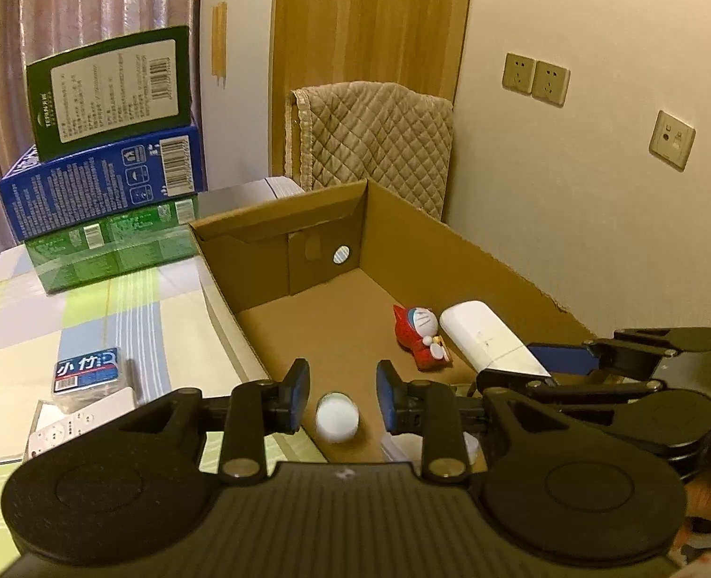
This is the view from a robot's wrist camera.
How far from the camera would you say the white remote seen at (71, 426) is?
A: 5 inches
B: 9 inches

B: 9 inches

depth of the open cardboard box seen at (471, 256)
A: 8 inches
B: 12 inches

B: 12 inches

What's the distance to the spot at (178, 9) from the camera position?
A: 34 inches
B: 18 inches

A: 34 inches

Depth of the spot at (282, 240) from the viewer?
A: 31 inches
B: 14 inches

B: 14 inches

What depth does the camera see the spot at (521, 298) at?
A: 11 inches
B: 5 inches

A: 11 inches

The small blue pack seen at (87, 367) is how far from the camera?
A: 3 inches
B: 5 inches
C: 10 inches

C: 10 inches

So how far away from us is the spot at (406, 60) in this picture?
A: 13 inches
B: 6 inches
C: 26 inches
D: 3 inches

C: 26 inches

Could you estimate how far the spot at (476, 310) is from the camera?
A: 2 inches
B: 9 inches
C: 1 inch
D: 5 inches

B: 9 inches

